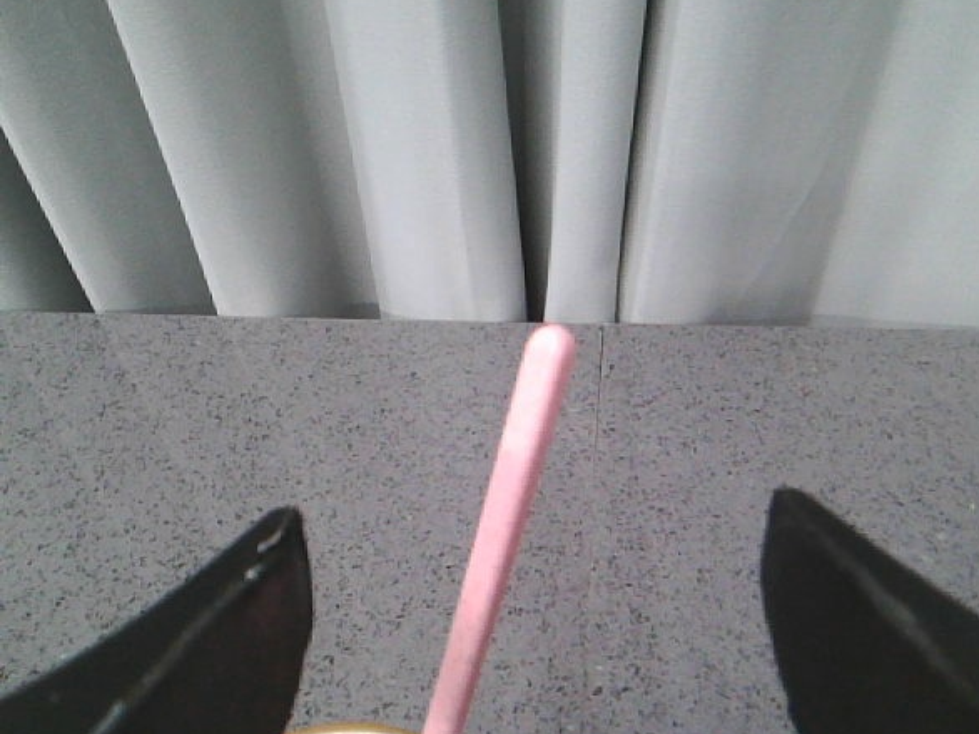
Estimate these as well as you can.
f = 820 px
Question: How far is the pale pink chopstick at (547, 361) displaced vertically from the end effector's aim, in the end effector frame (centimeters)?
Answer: Up 1.8 centimetres.

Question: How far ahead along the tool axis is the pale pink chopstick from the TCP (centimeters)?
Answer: 3.1 centimetres.

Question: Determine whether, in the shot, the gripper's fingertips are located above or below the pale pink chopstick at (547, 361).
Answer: Below.

